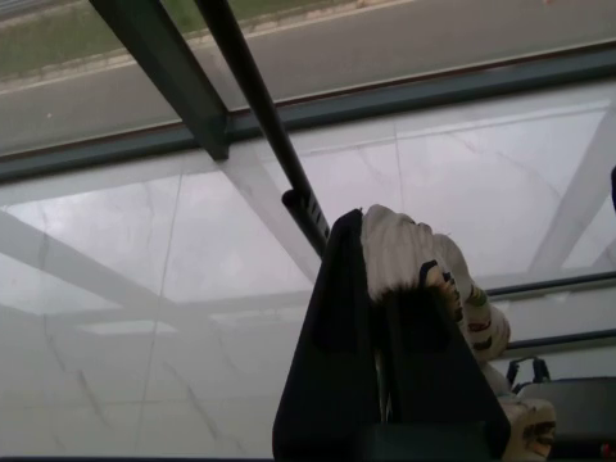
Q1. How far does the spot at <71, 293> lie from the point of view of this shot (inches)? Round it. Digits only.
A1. 47

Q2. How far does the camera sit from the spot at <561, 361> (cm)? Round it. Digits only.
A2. 93

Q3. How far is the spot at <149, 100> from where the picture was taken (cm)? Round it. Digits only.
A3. 125

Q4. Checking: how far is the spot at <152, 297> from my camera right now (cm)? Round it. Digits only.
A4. 115

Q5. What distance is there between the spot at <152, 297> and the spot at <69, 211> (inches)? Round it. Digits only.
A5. 17

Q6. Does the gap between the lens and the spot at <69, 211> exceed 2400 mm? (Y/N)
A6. N.

